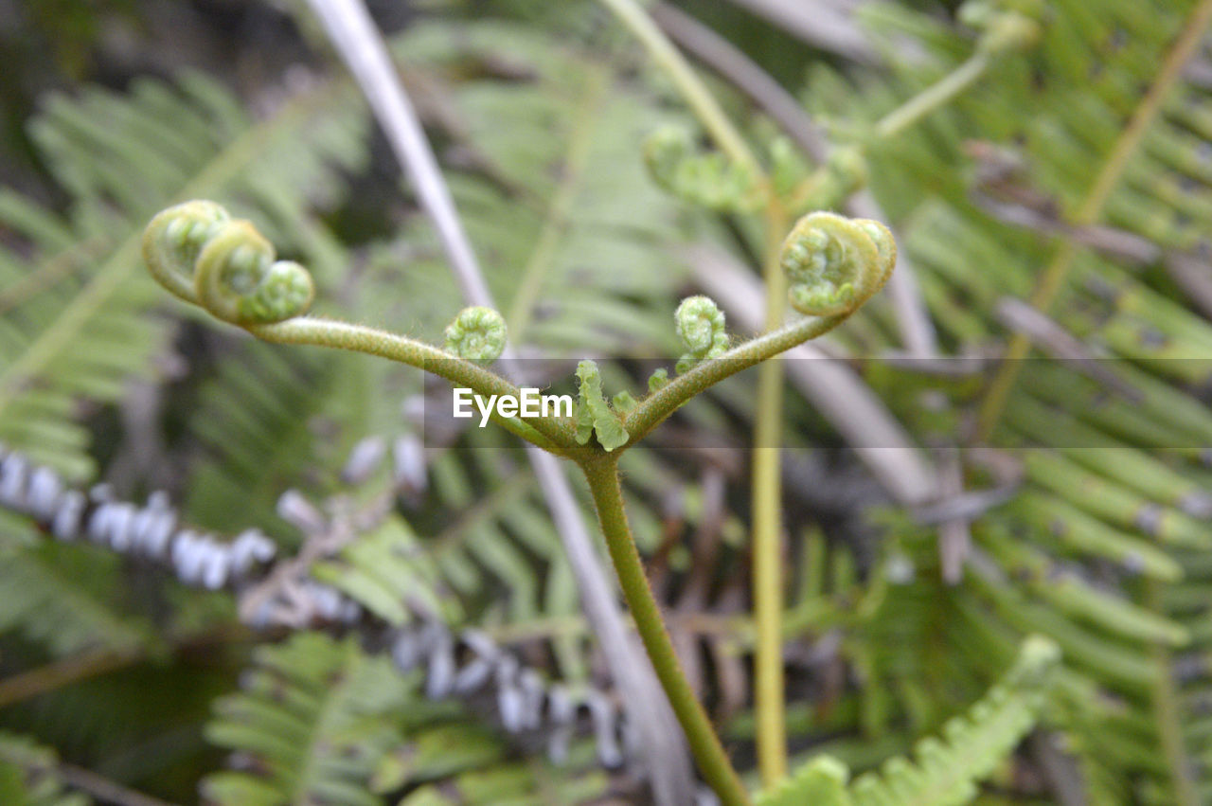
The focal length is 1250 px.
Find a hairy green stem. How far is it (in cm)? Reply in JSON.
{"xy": [422, 360], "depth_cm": 11.4}
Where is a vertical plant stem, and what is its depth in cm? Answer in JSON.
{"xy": [770, 528], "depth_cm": 20.4}
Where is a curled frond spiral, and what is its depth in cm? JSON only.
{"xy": [224, 265], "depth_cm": 10.9}
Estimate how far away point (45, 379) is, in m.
0.230
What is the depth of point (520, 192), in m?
0.281
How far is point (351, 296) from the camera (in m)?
0.260
